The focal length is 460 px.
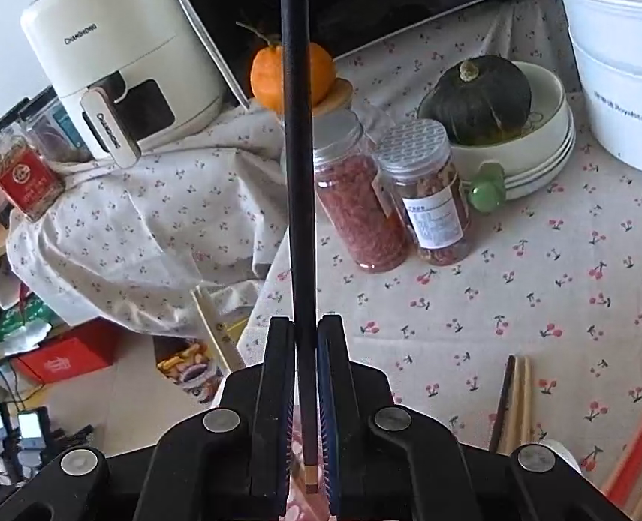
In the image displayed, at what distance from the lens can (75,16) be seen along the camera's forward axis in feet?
1.55

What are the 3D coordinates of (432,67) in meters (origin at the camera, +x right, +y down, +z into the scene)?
(0.149, -0.251, 0.557)

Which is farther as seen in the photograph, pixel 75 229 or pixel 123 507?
pixel 75 229

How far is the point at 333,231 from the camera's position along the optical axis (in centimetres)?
49.6

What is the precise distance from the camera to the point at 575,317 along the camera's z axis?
0.31 meters

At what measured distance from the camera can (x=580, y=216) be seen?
364mm

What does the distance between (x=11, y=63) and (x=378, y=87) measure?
753 mm

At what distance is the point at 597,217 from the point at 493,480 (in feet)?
1.20

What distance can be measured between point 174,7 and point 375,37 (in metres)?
0.28

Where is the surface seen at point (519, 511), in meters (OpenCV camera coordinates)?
(0.032, 0.041, 0.061)

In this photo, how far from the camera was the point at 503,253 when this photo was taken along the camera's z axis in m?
0.38

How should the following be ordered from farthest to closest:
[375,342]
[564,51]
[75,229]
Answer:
[75,229]
[564,51]
[375,342]

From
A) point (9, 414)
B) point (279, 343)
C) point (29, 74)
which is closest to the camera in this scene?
point (279, 343)

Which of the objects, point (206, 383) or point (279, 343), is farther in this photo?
point (206, 383)

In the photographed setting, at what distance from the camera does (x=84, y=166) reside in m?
0.64

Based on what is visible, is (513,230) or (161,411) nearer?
(513,230)

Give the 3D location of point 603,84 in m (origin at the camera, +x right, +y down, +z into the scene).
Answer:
(0.244, -0.144, 0.321)

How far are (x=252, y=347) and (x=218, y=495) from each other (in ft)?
1.20

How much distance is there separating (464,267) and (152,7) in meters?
0.50

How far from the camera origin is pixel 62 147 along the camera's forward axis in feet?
2.23

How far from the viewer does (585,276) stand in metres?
0.33

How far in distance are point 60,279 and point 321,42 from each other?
21.37 inches

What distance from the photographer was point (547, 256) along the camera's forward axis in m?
0.36
